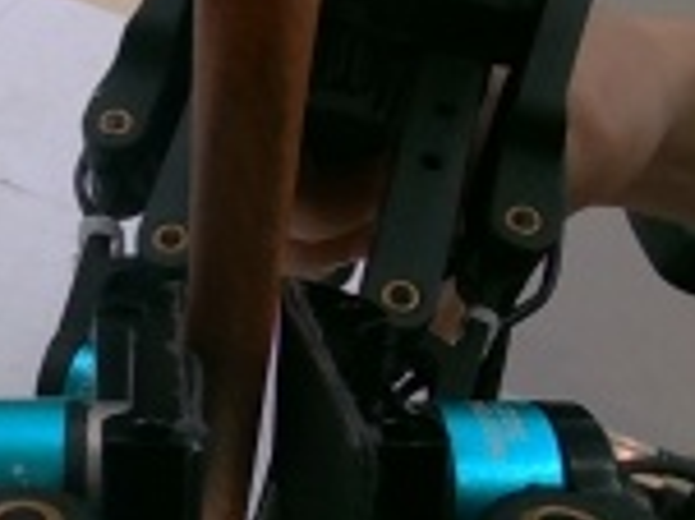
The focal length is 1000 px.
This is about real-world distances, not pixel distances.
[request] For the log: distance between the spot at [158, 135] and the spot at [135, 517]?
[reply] Roughly 3.9 inches.
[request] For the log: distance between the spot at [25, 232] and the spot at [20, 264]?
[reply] Roughly 0.8 inches.
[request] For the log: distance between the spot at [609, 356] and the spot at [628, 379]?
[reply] Roughly 2.1 inches.
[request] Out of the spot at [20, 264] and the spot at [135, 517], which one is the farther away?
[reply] The spot at [20, 264].
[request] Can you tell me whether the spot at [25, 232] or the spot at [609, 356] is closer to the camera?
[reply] The spot at [25, 232].
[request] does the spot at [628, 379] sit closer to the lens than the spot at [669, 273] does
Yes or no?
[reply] No.
